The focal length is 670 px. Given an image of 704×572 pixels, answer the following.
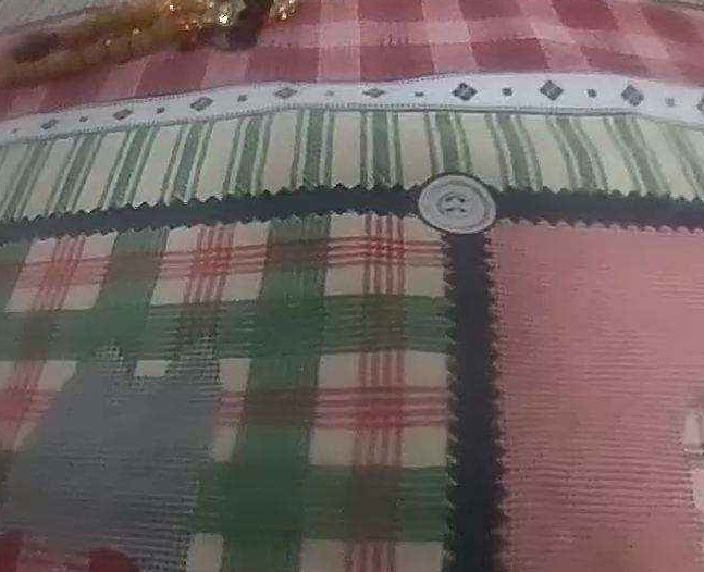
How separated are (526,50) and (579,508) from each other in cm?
18.8

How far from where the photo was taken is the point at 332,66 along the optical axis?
0.257 meters

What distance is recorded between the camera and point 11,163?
0.782 ft

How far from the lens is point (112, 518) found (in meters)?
0.144

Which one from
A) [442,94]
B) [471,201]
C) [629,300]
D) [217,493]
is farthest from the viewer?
[442,94]

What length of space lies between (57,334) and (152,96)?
11.8cm

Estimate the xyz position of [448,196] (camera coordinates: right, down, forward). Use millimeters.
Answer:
(30, -28, 204)

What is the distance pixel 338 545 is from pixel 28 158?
0.634 ft

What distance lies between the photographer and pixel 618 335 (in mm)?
170

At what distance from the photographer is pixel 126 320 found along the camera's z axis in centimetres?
18.2

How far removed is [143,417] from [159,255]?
0.185ft

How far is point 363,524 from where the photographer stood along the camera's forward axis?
5.55 inches

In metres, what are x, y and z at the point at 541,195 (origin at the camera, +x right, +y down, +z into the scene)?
(0.060, -0.030, 0.203)

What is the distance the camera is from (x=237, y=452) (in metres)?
0.153

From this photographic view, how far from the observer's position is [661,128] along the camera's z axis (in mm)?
226

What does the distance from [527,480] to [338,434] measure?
0.151 feet

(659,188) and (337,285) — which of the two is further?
(659,188)

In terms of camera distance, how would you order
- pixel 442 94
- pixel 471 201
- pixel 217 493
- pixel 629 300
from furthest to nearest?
pixel 442 94
pixel 471 201
pixel 629 300
pixel 217 493

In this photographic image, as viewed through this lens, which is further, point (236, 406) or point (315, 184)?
point (315, 184)

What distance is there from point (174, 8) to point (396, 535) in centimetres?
25.5

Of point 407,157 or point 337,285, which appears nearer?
point 337,285

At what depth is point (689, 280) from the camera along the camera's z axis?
18.1 cm

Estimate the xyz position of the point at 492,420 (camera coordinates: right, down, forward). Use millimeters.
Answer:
(34, 31, 156)
